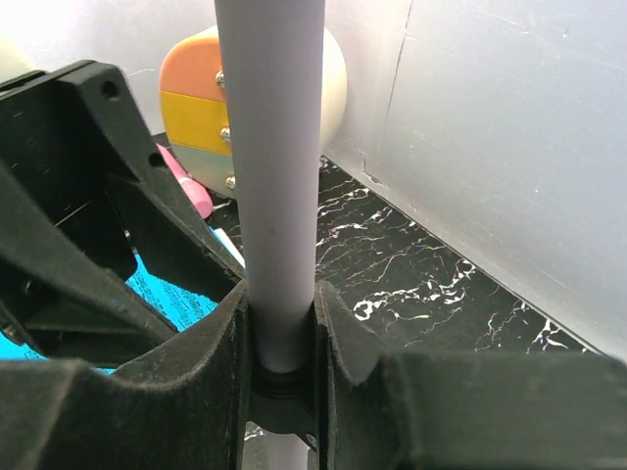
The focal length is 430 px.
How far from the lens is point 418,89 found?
1.942ft

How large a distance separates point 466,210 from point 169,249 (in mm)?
493

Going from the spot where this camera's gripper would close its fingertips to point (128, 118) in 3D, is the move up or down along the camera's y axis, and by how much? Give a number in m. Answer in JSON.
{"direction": "up", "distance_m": 0.066}

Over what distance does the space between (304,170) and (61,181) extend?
127mm

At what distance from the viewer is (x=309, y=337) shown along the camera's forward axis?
0.12 m

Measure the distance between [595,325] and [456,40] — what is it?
37.8cm

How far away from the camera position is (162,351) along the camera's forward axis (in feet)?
0.27

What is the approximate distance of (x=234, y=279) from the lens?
0.18 m

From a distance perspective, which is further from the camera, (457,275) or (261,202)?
(457,275)

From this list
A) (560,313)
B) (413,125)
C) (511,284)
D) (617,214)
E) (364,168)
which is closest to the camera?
(617,214)

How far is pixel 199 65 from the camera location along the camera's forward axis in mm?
524

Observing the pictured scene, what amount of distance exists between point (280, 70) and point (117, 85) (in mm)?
119

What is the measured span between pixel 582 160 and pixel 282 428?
0.45 metres

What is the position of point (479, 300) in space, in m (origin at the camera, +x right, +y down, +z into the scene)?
(0.210, 0.083, 0.540)

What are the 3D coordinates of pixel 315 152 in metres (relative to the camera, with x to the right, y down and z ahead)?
(0.000, -0.018, 0.090)

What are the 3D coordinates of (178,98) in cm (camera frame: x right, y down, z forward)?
(-18.0, -18.2, 56.4)

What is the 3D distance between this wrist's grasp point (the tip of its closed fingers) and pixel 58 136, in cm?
10.6

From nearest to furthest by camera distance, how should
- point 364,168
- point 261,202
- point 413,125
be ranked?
point 261,202 → point 413,125 → point 364,168

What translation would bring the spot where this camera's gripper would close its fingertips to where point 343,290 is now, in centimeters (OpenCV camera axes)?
(4.8, 5.2, 39.7)

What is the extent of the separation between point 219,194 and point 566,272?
1.612 feet

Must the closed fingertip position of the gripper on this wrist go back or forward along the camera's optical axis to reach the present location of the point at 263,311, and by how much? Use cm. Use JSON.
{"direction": "back", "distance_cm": 3.4}

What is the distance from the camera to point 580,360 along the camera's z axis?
0.03 m

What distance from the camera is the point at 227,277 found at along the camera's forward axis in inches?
6.96

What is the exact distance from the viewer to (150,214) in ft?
0.58

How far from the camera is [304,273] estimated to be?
108 mm

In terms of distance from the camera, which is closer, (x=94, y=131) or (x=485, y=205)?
(x=94, y=131)

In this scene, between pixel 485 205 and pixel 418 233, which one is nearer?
pixel 485 205
